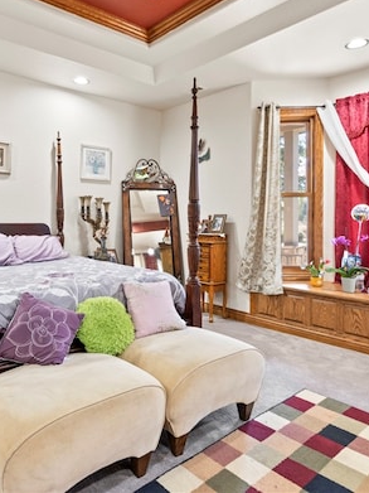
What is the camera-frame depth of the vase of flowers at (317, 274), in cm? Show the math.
Edge pixels: (320, 258), (320, 287)
Real span parallel to the image plane ≈ 30.3 cm
Span in the image = 287 - 258 = 29 px
Focal length ≈ 380 px
Distance from the camera = focal length · real span / span in the image = 380 · 30.3 / 29 = 397.0 cm
